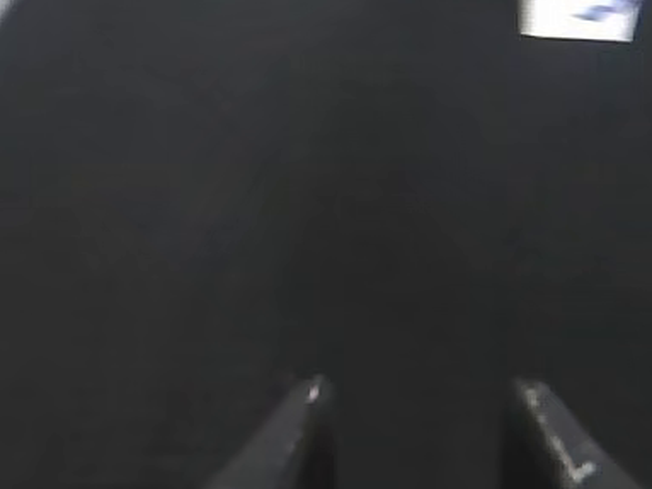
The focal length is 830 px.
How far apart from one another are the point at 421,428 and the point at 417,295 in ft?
0.199

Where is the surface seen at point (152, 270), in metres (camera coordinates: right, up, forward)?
(-0.073, -0.011, 0.363)

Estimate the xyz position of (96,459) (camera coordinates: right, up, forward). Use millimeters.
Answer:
(-80, -76, 309)

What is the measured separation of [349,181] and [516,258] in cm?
8.7

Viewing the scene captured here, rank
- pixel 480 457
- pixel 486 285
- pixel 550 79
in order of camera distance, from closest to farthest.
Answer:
1. pixel 480 457
2. pixel 486 285
3. pixel 550 79

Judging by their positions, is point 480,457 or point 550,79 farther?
point 550,79

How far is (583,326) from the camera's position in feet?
1.096

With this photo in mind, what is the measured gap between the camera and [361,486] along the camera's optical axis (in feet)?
0.971

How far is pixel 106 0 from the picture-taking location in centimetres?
49.4

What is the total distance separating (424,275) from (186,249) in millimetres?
104

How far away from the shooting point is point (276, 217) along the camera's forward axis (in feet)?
1.247

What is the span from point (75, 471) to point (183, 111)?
19.1 centimetres

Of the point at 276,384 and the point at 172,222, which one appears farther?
the point at 172,222

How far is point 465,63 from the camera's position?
447 mm

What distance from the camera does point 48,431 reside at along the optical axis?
0.317 m

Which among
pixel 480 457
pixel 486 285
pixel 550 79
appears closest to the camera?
pixel 480 457

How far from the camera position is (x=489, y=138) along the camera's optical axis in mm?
408

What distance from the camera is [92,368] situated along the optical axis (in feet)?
1.092

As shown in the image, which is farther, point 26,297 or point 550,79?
point 550,79

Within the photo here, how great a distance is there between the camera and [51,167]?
406 mm

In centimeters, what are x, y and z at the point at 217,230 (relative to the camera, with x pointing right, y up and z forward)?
(-4.8, 0.6, 37.6)

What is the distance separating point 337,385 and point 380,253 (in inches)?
2.67

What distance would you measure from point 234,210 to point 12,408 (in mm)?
121
